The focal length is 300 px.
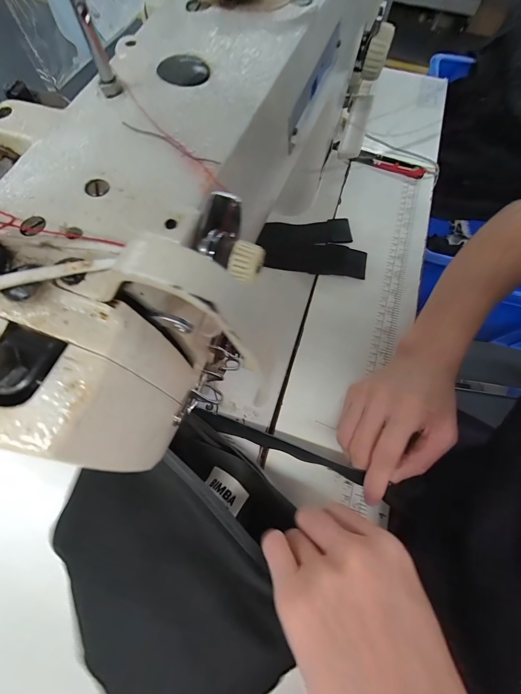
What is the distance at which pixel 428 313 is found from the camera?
0.981 feet

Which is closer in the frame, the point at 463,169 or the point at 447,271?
the point at 447,271

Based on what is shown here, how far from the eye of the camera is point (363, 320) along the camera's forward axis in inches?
12.85

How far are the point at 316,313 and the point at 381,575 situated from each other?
232 mm

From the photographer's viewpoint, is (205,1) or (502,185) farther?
(502,185)

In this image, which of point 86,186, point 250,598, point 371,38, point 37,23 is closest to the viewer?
point 86,186

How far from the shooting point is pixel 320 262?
13.49 inches

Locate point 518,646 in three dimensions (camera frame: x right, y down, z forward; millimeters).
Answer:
(168, 195, 207)

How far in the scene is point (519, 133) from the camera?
559 mm

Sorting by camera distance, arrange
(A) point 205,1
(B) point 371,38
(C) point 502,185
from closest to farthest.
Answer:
(A) point 205,1, (B) point 371,38, (C) point 502,185

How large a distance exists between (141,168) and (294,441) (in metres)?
0.244

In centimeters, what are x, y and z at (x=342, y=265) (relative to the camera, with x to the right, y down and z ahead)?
(9.2, -9.2, 33.7)

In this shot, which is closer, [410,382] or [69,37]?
[410,382]

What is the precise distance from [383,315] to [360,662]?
276mm

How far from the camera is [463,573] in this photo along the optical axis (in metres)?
0.243

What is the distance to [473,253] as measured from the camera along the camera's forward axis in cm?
31.6

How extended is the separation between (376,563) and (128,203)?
0.614ft

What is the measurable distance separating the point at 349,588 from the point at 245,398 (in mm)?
172

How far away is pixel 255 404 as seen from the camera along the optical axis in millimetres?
291

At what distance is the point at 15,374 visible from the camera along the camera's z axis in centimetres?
7.0

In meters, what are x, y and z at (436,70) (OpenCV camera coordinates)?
(0.371, -0.587, 0.624)

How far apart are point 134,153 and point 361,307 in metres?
0.280

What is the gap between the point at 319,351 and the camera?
31.4 centimetres
